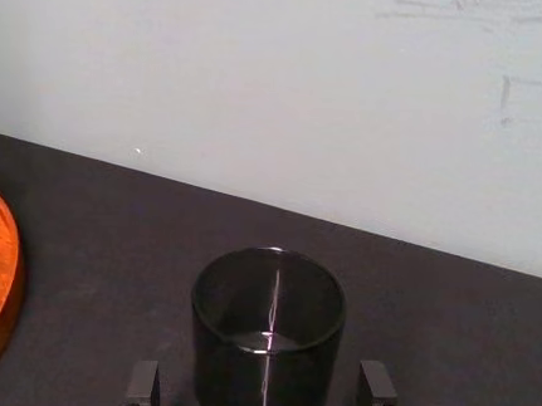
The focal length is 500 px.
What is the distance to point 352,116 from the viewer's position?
33.7 centimetres

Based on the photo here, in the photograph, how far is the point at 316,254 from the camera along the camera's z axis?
339mm

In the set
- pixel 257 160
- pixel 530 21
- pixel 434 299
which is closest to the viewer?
pixel 530 21

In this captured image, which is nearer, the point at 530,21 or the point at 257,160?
the point at 530,21

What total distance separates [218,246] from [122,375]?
119mm

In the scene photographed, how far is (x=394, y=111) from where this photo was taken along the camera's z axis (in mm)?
326

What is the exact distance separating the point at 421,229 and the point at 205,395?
0.206m

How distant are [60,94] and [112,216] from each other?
134 millimetres

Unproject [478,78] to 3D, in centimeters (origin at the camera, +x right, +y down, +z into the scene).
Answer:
(12.1, -7.3, 30.0)

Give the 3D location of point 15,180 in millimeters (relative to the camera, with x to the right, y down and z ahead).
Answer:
(-211, -19, 397)

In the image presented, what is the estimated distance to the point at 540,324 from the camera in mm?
297

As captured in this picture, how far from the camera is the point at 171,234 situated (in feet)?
1.137

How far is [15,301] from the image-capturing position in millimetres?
269

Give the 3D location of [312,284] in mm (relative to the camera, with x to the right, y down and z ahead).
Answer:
(20, 40, 239)

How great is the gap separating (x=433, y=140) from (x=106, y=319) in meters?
0.230

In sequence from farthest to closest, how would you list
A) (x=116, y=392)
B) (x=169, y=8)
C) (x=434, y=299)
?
1. (x=169, y=8)
2. (x=434, y=299)
3. (x=116, y=392)

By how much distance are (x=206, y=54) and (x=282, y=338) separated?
0.206 m

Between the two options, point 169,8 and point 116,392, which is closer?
point 116,392

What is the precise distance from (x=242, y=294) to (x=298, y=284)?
0.028 m

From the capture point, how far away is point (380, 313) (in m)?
0.295

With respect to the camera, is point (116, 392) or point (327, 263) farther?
point (327, 263)

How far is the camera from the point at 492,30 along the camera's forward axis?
0.941ft

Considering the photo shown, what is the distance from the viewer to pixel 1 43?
1.365 feet
